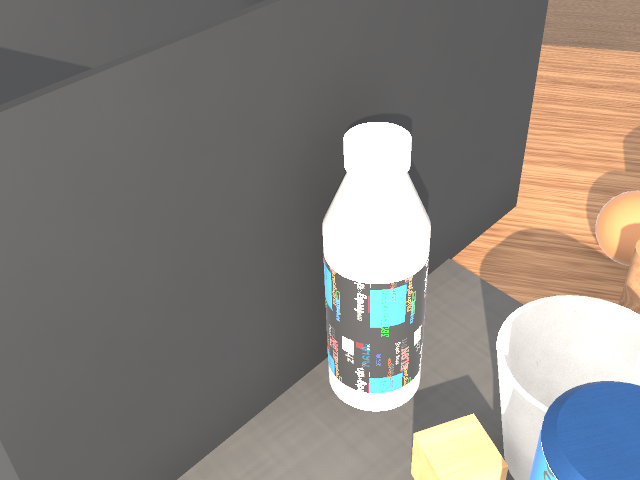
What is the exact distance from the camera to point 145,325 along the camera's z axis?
12.14 inches

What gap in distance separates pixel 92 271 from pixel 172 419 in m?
0.104

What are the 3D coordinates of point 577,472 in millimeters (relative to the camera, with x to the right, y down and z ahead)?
(75, 67, 214)

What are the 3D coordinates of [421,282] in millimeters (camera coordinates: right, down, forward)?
(49, 21, 357)

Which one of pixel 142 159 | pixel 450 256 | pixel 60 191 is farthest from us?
pixel 450 256

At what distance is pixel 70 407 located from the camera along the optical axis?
296 mm

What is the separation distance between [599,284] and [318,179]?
226mm

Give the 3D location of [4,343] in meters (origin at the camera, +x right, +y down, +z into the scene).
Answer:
(-0.111, 0.036, 0.259)

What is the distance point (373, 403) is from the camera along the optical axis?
0.396 m

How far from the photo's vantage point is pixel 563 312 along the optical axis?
1.176 feet

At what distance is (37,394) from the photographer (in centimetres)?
28.0

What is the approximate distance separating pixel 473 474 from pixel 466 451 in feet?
0.040

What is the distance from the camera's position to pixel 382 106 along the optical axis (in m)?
0.369

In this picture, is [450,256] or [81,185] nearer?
[81,185]

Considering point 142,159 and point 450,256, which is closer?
point 142,159

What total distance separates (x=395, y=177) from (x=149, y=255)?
0.360 ft

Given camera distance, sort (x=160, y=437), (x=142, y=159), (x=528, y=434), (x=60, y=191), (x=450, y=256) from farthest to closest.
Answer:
(x=450, y=256) → (x=160, y=437) → (x=528, y=434) → (x=142, y=159) → (x=60, y=191)

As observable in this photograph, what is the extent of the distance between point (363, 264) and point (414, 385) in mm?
100

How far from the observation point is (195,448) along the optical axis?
1.220 feet

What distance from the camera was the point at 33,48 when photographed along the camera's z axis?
493 millimetres

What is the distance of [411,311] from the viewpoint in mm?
362

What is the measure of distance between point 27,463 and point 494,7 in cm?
32.5

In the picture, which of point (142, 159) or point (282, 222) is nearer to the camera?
point (142, 159)
